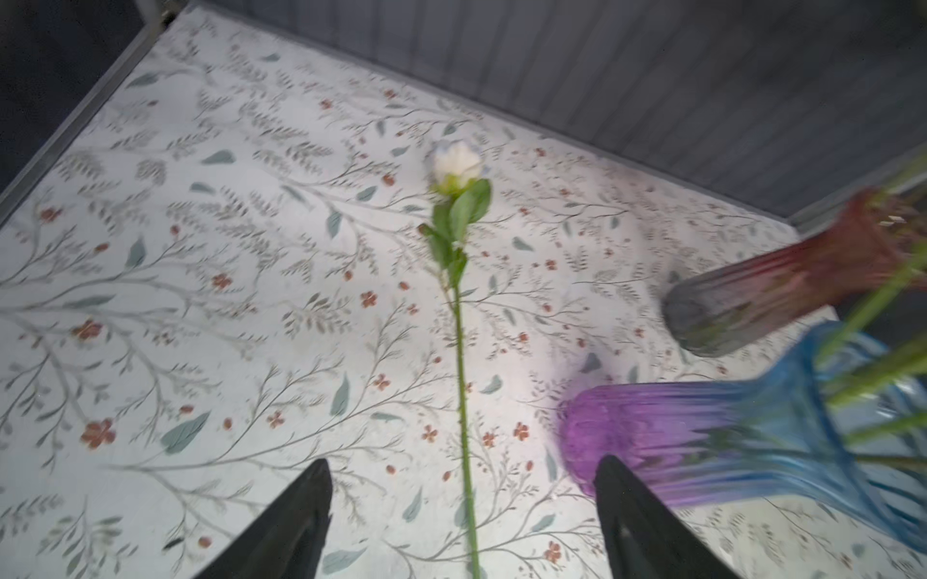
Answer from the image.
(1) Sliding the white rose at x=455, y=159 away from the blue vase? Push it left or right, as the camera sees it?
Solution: left
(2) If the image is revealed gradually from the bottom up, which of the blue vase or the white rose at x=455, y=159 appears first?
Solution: the blue vase
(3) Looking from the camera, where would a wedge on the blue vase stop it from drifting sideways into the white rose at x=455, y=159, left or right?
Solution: left
